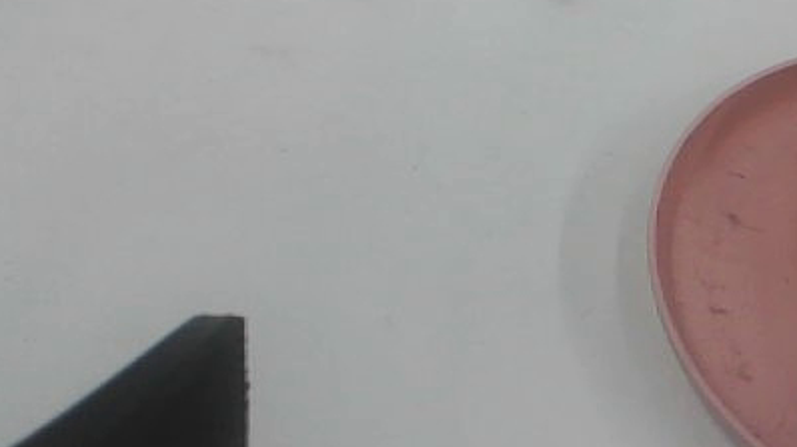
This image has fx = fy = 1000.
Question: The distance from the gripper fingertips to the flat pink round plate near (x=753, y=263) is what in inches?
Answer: 11.5 inches

